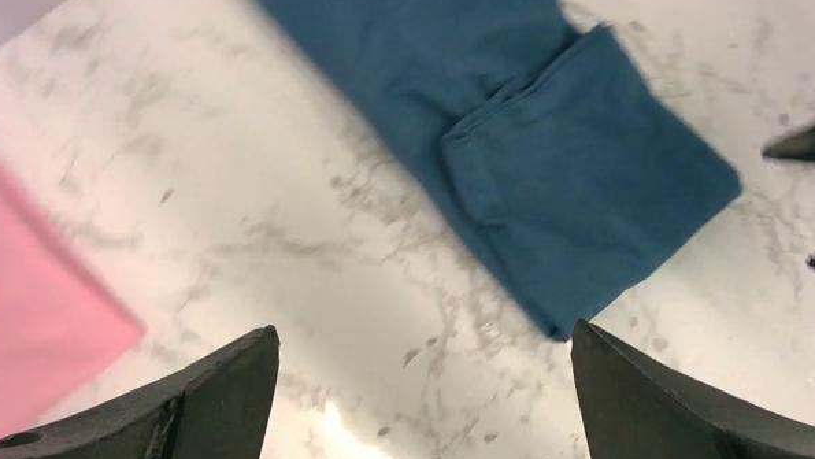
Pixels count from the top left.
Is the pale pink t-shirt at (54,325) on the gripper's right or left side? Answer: Left for the pale pink t-shirt at (54,325).
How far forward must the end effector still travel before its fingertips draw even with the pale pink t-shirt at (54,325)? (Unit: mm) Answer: Still 130 millimetres.
